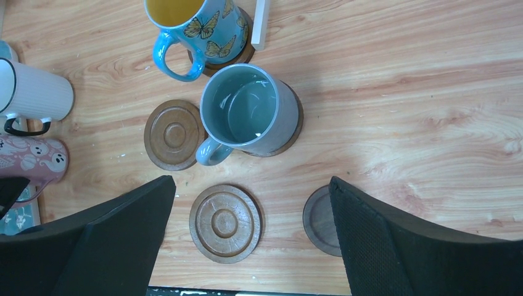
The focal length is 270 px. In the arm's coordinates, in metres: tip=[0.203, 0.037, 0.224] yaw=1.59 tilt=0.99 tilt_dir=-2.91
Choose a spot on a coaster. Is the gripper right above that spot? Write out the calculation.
Coaster: at (224, 217)
Where the gripper would land: (304, 175)
Gap right in the picture: about -0.112 m
Gap up in the picture: about -0.059 m
Picture right, in the arm's axes = (cos(yaw), sin(yaw)) = (cos(1.59), sin(1.59)) = (-0.019, 1.000)
Picture up, in the arm's axes = (-sin(yaw), cos(yaw)) = (-1.000, -0.019)
Move = gap right * picture right + gap up * picture up = -0.112 * (-0.019, 1.000) + (-0.059) * (-1.000, -0.019) = (0.061, -0.111) m
New position = tip + move = (0.203, 0.037) + (0.061, -0.111) = (0.264, -0.074) m
Distance to move = sqrt(0.061^2 + (-0.111)^2) = 0.127 m
Lined up (within 0.02 m)? 0.127 >= 0.02, so no
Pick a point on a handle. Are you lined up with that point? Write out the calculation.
Handle: at (213, 152)
Where the gripper would land: (304, 175)
Gap right in the picture: about -0.091 m
Gap up in the picture: about 0.027 m
Picture right, in the arm's axes = (cos(yaw), sin(yaw)) = (cos(1.59), sin(1.59)) = (-0.019, 1.000)
Picture up, in the arm's axes = (-sin(yaw), cos(yaw)) = (-1.000, -0.019)
Move = gap right * picture right + gap up * picture up = -0.091 * (-0.019, 1.000) + 0.027 * (-1.000, -0.019) = (-0.025, -0.092) m
New position = tip + move = (0.203, 0.037) + (-0.025, -0.092) = (0.178, -0.055) m
Distance to move = sqrt((-0.025)^2 + (-0.092)^2) = 0.095 m
Lined up (within 0.02 m)? 0.095 >= 0.02, so no
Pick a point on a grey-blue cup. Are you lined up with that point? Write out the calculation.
Grey-blue cup: at (247, 103)
Where the gripper would land: (304, 175)
Gap right in the picture: about -0.072 m
Gap up in the picture: about 0.098 m
Picture right, in the arm's axes = (cos(yaw), sin(yaw)) = (cos(1.59), sin(1.59)) = (-0.019, 1.000)
Picture up, in the arm's axes = (-sin(yaw), cos(yaw)) = (-1.000, -0.019)
Move = gap right * picture right + gap up * picture up = -0.072 * (-0.019, 1.000) + 0.098 * (-1.000, -0.019) = (-0.097, -0.074) m
New position = tip + move = (0.203, 0.037) + (-0.097, -0.074) = (0.106, -0.037) m
Distance to move = sqrt((-0.097)^2 + (-0.074)^2) = 0.122 m
Lined up (within 0.02 m)? 0.122 >= 0.02, so no
